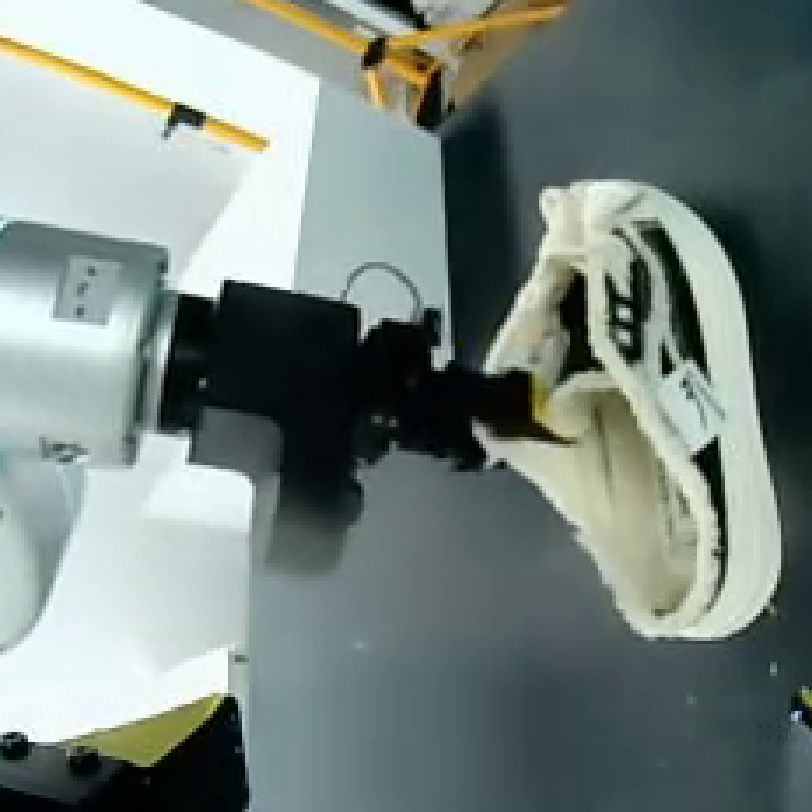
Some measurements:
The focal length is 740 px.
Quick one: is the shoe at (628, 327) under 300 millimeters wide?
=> Yes
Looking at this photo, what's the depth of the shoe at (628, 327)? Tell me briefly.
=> Seen from the camera, the shoe at (628, 327) lies at a depth of 327 millimeters.
